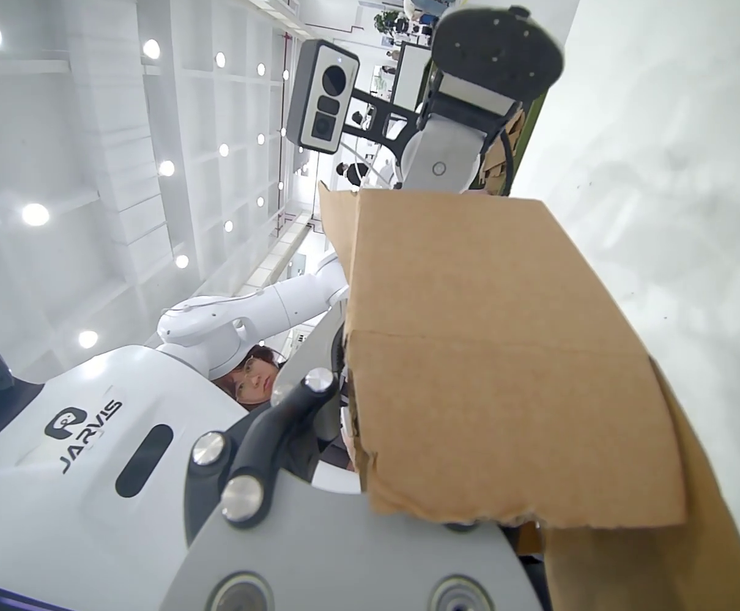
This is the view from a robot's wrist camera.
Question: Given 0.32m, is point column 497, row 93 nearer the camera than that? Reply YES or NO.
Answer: YES

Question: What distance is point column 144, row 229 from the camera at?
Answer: Around 3.97m

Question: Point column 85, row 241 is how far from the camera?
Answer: Around 3.42m

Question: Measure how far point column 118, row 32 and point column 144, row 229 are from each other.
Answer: Around 2.40m

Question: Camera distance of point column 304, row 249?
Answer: Around 6.73m

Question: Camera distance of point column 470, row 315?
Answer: Around 0.08m

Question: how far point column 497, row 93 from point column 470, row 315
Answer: Around 0.13m

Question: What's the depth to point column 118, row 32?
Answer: Around 2.96m

